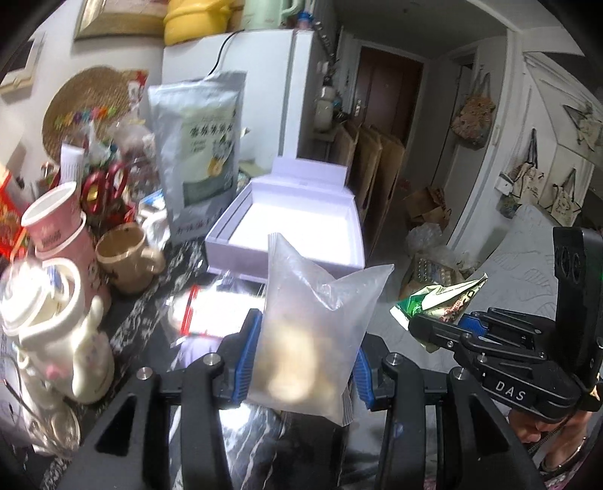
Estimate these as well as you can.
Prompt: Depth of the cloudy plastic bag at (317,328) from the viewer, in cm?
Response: 9.1 centimetres.

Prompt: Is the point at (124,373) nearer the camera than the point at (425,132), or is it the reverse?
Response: I'd say the point at (124,373).

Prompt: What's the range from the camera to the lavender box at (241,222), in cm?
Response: 43.3 centimetres or so.

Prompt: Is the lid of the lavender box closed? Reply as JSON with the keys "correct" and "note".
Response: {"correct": false, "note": "The lavender box is open, with its lid raised."}

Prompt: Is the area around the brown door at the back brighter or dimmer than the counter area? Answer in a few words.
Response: Dimmer than the counter area

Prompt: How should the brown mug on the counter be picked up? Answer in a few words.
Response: By its handle, keeping it upright

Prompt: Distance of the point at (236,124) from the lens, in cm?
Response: Around 36.2 centimetres.

